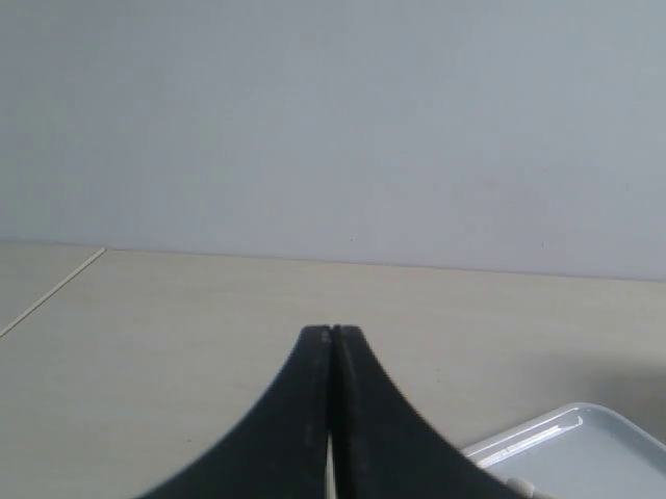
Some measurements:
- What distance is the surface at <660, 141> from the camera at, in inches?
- The depth is 23 inches.
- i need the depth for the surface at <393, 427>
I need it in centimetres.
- It's 8 centimetres away.
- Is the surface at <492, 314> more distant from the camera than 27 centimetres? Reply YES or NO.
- YES
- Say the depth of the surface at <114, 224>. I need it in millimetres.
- Approximately 688 millimetres.
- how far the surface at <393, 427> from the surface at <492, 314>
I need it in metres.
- Looks like 0.54 metres.
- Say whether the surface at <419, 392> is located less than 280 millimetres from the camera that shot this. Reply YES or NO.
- NO
